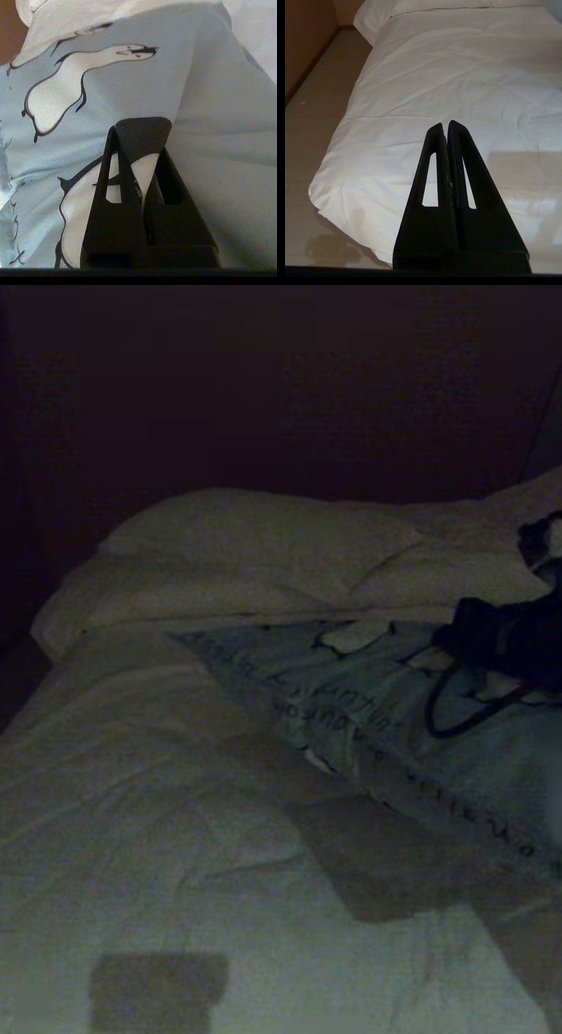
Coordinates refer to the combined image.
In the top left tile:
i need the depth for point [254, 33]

47.9cm

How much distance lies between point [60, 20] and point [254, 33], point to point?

57.4cm

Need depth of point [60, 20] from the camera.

77.0cm

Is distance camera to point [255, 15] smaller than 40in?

yep

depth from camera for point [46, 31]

77.4cm

